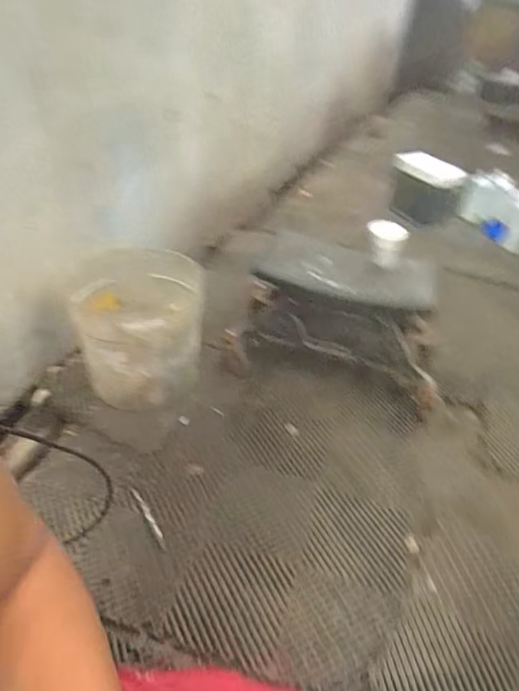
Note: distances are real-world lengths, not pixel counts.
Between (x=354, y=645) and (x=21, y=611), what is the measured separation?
683 millimetres

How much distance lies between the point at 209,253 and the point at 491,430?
4.368 feet

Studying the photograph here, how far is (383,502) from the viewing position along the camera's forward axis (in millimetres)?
1073

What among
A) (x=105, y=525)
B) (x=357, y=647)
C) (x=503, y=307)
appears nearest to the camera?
(x=357, y=647)

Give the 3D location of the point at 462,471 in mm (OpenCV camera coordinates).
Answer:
(479, 297, 1183)

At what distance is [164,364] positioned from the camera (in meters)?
1.129

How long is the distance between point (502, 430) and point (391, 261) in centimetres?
52.4

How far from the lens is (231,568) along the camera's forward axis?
941mm

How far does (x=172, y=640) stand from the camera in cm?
84.0

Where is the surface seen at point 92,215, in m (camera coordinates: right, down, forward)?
(-0.404, -0.315, 1.212)

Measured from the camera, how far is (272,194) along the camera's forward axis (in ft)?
7.522

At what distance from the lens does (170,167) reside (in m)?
1.461

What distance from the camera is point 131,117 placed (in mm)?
1262

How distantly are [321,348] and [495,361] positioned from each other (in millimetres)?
590

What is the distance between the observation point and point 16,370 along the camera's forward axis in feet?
3.630

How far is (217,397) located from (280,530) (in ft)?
1.359

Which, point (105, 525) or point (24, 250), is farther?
point (24, 250)

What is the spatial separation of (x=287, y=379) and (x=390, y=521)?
1.453 feet

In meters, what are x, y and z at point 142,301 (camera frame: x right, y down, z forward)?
(-0.293, -0.110, 1.260)

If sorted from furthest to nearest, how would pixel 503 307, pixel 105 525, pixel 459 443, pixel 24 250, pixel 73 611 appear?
1. pixel 503 307
2. pixel 459 443
3. pixel 24 250
4. pixel 105 525
5. pixel 73 611

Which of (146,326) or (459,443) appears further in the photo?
(459,443)

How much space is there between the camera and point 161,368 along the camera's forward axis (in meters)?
1.124

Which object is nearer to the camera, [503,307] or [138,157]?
[138,157]
